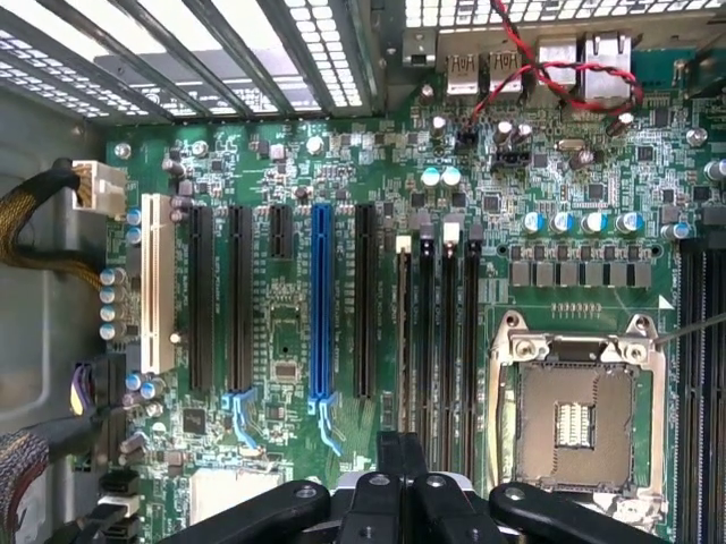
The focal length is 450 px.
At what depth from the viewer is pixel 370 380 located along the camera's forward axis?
0.210 metres

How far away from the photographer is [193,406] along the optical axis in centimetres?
22.6

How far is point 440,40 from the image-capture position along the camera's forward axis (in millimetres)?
179

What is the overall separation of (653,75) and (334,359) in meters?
0.191

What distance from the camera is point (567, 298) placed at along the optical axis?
20.3cm

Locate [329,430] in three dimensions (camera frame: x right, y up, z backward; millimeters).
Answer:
(-15, -72, -209)

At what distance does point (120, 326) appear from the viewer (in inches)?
8.94

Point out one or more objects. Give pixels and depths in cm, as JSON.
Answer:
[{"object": "motherboard", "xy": [295, 194], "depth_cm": 21.5}, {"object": "empty processor socket", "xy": [573, 419], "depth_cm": 20.2}]

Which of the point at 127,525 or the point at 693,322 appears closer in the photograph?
the point at 693,322

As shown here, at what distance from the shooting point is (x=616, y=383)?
19.9cm

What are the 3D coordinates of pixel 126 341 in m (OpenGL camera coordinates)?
(-0.121, -0.033, -0.228)

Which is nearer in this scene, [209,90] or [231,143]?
[209,90]

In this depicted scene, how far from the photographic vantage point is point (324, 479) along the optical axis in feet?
0.715

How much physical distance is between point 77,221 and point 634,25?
0.852 ft

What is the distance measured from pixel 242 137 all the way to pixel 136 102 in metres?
0.048

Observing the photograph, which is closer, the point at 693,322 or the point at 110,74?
the point at 110,74

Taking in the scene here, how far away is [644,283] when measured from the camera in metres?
0.192

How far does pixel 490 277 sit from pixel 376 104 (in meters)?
0.095
